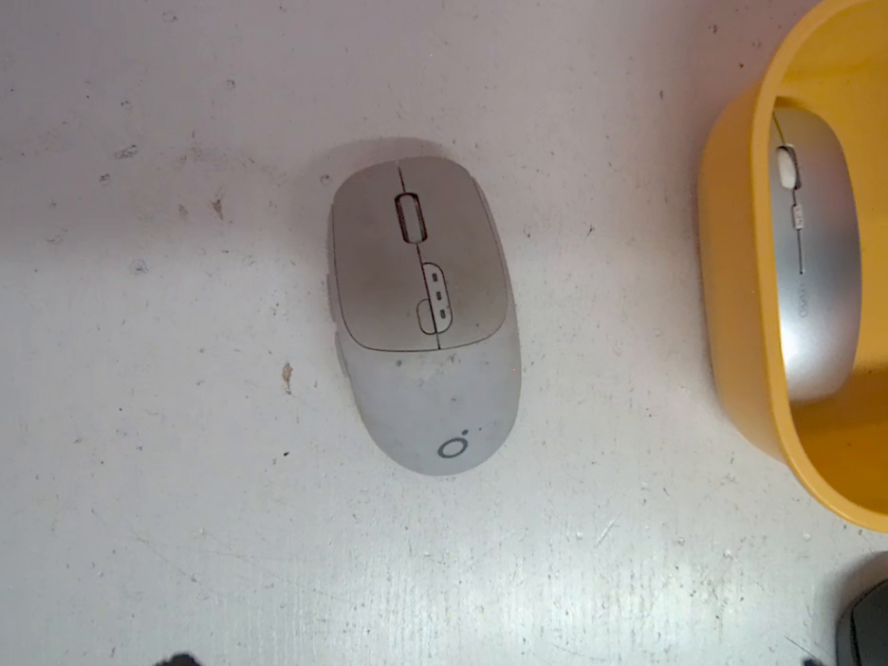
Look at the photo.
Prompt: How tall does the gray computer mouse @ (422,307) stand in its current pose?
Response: I'd say 3.7 centimeters.

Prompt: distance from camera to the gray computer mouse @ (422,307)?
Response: I'd say 20.9 centimeters.

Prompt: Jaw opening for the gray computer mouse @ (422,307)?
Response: About 6.0 centimeters.

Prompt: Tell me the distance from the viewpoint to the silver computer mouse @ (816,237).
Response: I'd say 24.2 centimeters.

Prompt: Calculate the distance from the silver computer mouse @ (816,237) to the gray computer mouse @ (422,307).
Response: Approximately 15.2 centimeters.

